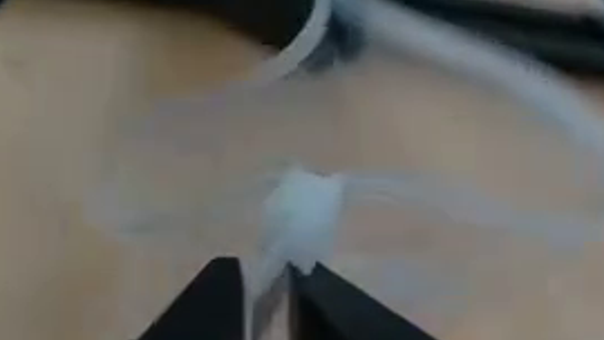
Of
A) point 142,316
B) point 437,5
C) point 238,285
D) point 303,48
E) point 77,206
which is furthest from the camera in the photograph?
point 437,5

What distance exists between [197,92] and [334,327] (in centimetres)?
36.2

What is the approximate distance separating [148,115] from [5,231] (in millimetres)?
116

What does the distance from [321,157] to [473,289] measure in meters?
0.109

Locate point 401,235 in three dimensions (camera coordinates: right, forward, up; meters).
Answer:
(0.051, 0.397, -0.035)

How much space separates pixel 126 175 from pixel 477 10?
1.115 ft

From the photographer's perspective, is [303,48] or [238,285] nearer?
[238,285]

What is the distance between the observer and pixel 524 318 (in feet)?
1.245

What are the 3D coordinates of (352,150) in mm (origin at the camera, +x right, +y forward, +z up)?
(28, 438, 11)

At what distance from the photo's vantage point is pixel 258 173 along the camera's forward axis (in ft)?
1.305

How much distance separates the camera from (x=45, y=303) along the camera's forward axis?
11.72 inches

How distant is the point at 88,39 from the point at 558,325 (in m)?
0.309

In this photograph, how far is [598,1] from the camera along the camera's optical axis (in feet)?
2.216

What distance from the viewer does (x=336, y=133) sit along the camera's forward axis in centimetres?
44.6

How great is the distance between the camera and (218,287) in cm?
9.2

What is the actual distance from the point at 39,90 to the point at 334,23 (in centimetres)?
29.5

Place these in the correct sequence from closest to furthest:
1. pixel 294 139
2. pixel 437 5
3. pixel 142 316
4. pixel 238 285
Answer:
pixel 238 285, pixel 142 316, pixel 294 139, pixel 437 5

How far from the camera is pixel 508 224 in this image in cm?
43.0

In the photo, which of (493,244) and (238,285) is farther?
(493,244)

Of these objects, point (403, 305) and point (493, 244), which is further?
point (493, 244)

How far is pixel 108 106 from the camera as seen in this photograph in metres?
0.400

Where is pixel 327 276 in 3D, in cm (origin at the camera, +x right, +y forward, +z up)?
(0.3, 10.0, -1.4)

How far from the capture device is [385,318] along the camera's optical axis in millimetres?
86
